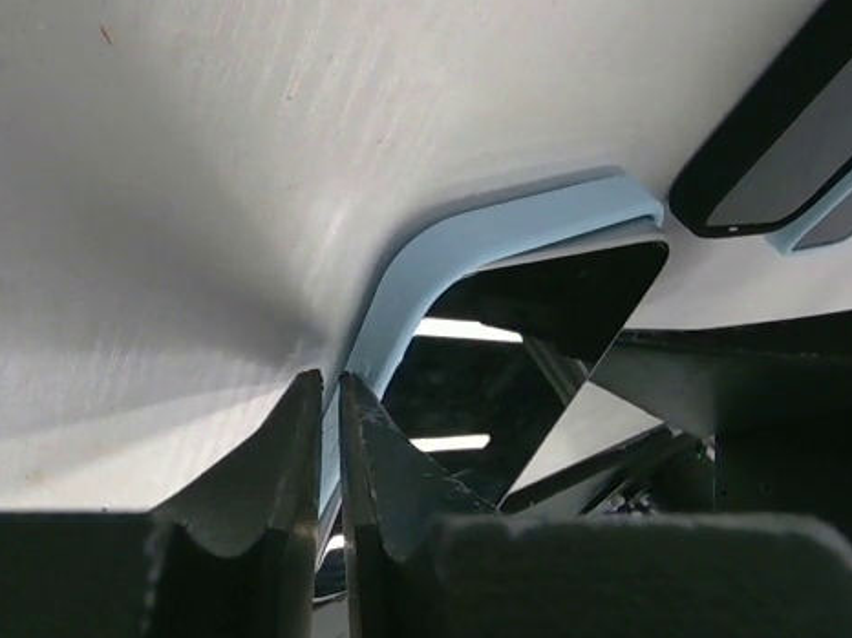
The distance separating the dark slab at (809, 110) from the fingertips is 5.2 inches.
